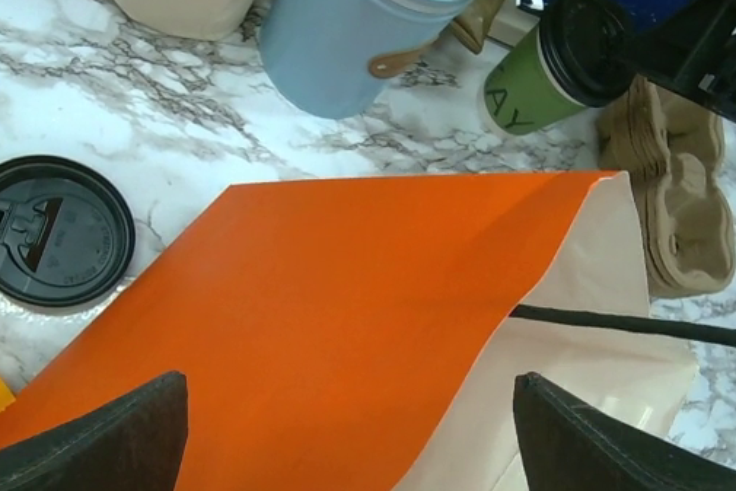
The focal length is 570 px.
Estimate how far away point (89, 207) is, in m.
0.364
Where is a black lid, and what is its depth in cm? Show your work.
Pixel: (48, 228)
Opposite edges: (15, 299), (82, 165)
Size in pixels = √((82 - 15)² + (299 - 165)²) = 150 px
True size ≈ 9.2 cm
Distance = focal length × true size / size in pixels = 570 × 9.2 / 150 = 35.0 cm
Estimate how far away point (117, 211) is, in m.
0.366
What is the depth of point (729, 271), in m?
0.514
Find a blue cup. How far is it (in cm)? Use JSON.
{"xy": [344, 29], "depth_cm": 35.3}
